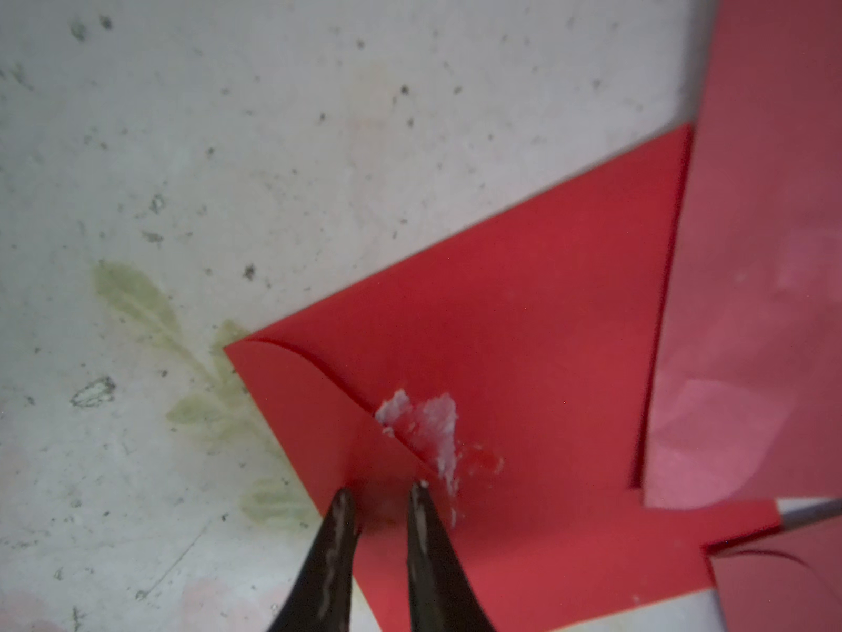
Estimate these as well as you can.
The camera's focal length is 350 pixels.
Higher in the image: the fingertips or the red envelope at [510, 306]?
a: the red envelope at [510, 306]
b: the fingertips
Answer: a
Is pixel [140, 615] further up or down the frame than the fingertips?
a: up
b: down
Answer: b
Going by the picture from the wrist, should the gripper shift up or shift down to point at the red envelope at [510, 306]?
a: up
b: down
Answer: a
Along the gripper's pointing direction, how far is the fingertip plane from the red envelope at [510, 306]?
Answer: 0.006 m
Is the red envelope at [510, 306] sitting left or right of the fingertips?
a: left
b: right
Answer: b
